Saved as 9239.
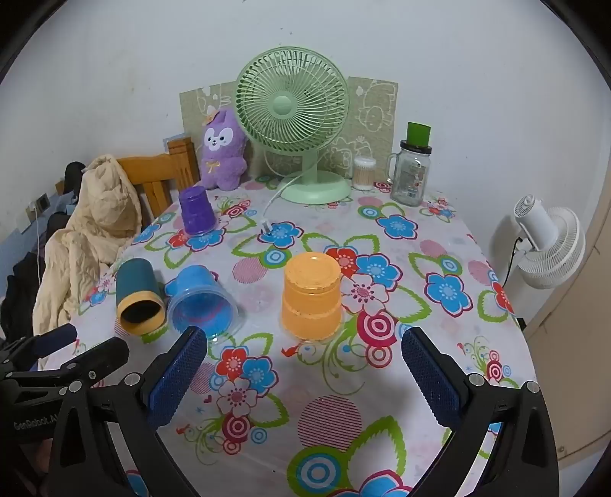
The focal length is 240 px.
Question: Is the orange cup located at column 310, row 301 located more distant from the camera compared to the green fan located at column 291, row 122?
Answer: no

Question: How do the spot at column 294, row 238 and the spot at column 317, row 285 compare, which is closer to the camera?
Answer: the spot at column 317, row 285

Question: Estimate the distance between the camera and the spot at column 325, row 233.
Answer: 40.2 centimeters

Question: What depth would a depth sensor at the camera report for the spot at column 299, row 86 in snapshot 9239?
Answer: 30.7 centimeters

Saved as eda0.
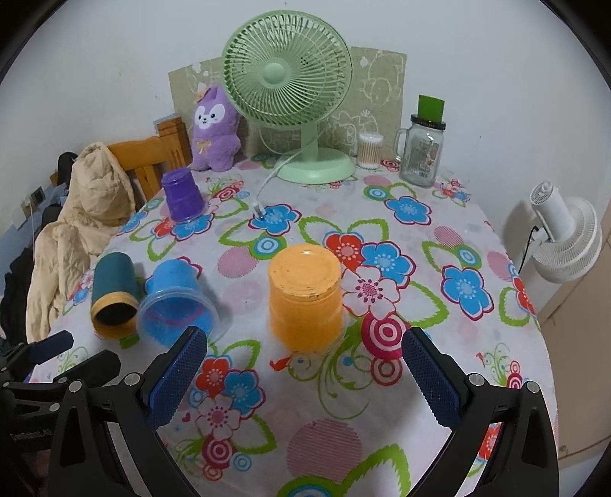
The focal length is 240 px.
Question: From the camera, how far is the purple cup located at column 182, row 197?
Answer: 33.1 centimeters

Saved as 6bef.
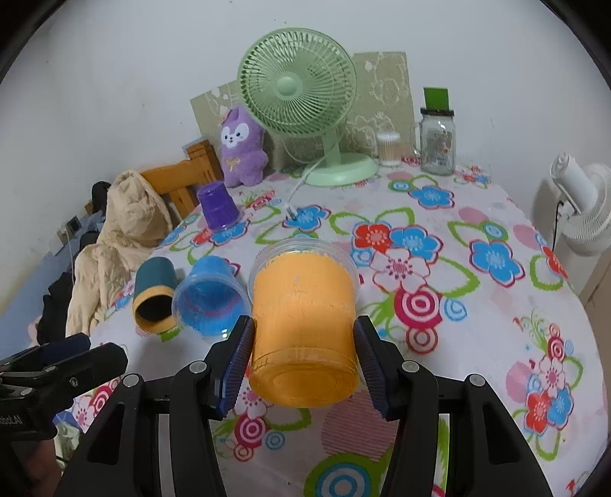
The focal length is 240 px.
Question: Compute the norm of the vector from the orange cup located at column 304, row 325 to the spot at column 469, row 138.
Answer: 64.0 centimeters

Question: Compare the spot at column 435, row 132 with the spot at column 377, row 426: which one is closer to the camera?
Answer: the spot at column 377, row 426

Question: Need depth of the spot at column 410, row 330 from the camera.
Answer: 18.5 centimeters

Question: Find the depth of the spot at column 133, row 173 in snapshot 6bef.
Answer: 64.6 centimeters

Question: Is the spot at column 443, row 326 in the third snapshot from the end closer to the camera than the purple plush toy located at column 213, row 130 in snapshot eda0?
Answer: yes

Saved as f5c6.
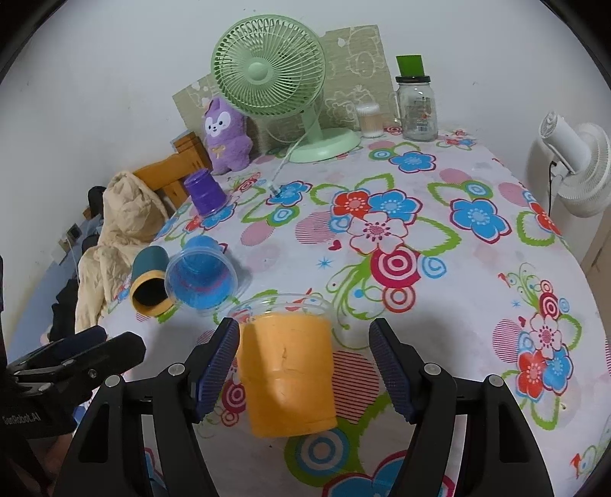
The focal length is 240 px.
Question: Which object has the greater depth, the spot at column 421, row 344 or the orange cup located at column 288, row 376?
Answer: the spot at column 421, row 344

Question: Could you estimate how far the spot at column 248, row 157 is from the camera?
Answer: 55.4 centimeters

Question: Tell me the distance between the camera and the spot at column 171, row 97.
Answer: 49.6 centimeters

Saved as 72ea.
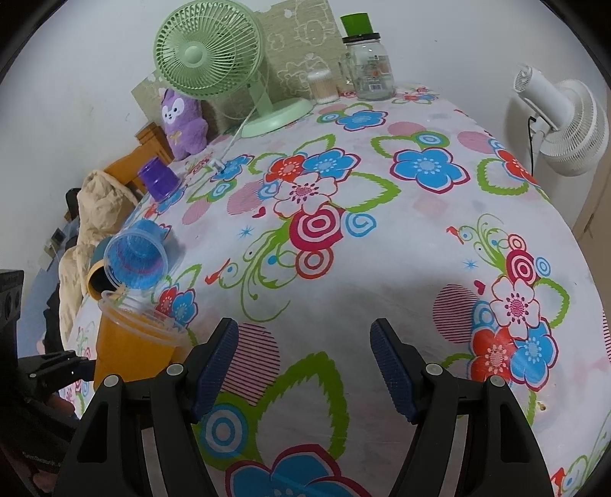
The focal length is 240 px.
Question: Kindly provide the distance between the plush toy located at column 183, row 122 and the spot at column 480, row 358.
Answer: 65.9 centimeters

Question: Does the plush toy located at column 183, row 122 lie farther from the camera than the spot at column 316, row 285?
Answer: yes

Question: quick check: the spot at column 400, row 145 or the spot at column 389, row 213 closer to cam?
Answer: the spot at column 389, row 213

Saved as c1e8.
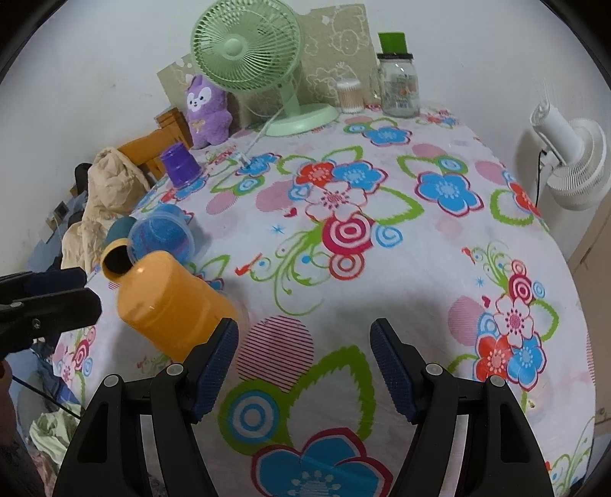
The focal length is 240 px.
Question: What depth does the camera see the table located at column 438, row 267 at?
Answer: 16.3 centimeters

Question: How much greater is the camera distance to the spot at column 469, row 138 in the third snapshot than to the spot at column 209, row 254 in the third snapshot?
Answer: 7.3 centimeters

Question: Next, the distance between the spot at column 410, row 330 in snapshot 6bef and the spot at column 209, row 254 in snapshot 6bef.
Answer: 30.8 centimeters

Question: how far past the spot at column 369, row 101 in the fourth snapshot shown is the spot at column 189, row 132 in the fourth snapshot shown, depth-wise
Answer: 11.6 centimeters

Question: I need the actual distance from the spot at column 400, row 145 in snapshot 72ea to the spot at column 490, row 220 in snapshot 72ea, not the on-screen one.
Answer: 14.2 centimeters

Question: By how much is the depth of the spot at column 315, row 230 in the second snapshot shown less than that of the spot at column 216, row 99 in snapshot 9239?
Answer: 17.5 centimeters

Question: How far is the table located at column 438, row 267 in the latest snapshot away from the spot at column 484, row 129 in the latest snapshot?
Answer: 59.9 centimeters

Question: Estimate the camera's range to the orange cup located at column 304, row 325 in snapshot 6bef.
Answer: 10.0 centimeters

